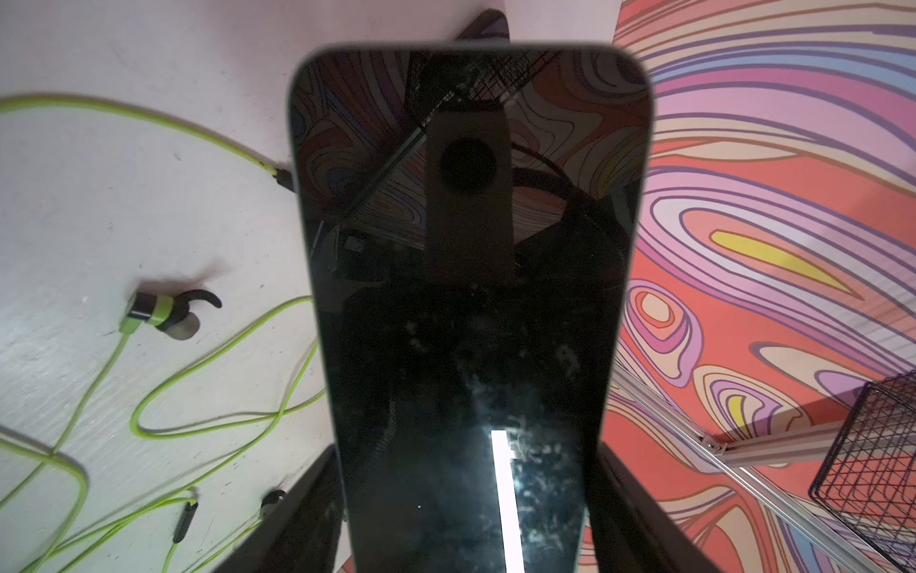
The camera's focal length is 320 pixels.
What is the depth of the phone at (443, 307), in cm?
7.3
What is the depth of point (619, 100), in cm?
6.0
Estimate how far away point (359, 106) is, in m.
0.062
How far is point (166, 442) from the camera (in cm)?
18.1
